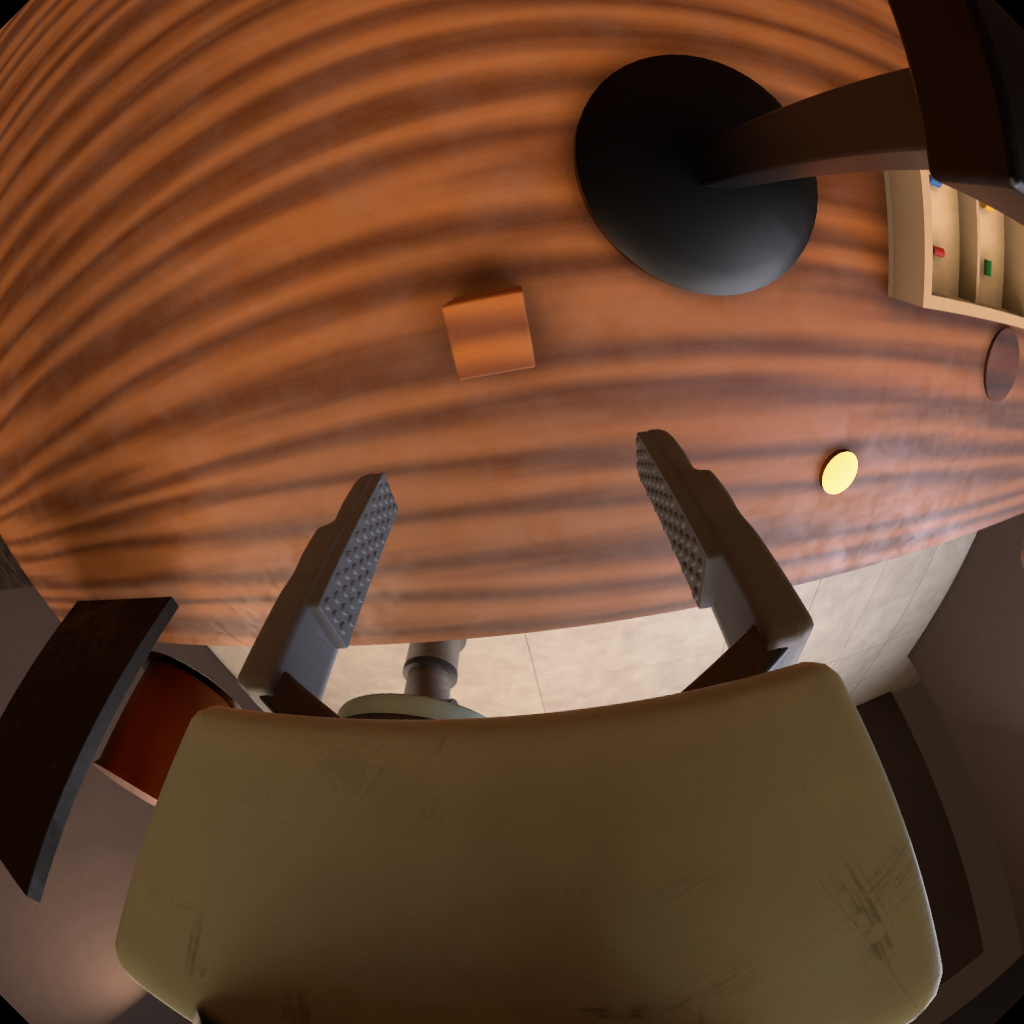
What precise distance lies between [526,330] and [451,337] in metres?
0.046

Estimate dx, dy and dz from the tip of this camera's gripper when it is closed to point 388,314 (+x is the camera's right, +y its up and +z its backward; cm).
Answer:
(-9.0, 13.2, -14.4)

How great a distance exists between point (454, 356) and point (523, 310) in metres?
0.051

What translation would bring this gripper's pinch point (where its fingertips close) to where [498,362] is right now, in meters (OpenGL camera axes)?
(-0.008, 0.080, -0.118)

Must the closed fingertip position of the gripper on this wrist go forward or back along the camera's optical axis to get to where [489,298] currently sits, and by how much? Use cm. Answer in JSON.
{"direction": "forward", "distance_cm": 9.5}

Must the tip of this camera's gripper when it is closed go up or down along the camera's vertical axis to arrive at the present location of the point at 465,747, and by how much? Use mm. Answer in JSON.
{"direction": "down", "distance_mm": 36}

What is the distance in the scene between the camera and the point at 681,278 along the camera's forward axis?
0.806 feet

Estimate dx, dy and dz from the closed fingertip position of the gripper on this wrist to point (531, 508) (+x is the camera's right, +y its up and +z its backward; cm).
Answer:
(1.8, -1.0, -23.9)

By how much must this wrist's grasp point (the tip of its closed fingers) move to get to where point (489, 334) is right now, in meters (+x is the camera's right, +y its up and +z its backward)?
(-0.013, 0.095, -0.108)

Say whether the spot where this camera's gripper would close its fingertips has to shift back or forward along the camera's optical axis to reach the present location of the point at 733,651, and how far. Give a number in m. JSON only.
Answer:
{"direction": "back", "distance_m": 0.075}

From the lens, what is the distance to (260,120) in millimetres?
178

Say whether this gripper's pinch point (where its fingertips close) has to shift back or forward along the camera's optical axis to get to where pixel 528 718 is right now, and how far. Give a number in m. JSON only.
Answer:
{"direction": "back", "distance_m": 0.093}

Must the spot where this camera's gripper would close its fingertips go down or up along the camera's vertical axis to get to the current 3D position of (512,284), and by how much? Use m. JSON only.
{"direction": "up", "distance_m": 0.146}

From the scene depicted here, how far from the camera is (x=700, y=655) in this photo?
1994 mm

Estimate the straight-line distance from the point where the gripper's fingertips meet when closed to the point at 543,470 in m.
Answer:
0.220

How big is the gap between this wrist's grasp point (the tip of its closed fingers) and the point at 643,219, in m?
0.213

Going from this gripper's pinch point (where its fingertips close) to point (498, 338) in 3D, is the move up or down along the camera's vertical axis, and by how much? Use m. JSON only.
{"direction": "up", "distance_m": 0.093}

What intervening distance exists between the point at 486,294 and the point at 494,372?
52 mm

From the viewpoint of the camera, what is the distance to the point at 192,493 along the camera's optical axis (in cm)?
36.6

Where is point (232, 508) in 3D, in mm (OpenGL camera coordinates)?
(-292, 4, -377)
